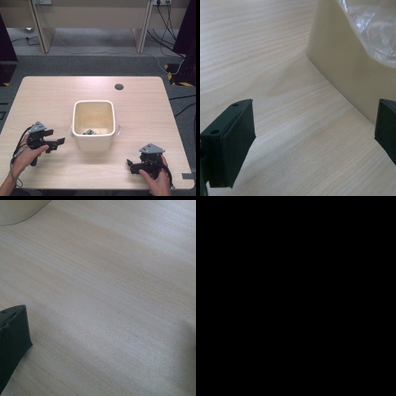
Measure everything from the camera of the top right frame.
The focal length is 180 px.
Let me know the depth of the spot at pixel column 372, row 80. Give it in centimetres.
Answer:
14.8 centimetres.
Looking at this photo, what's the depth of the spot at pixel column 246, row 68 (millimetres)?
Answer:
180 millimetres.
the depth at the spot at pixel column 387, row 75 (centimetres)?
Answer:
13.5 centimetres.
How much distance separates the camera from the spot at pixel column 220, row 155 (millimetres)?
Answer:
67 millimetres.
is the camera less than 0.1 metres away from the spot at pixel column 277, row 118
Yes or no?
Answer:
No.
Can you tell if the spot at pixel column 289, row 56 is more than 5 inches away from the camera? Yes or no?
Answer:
Yes.
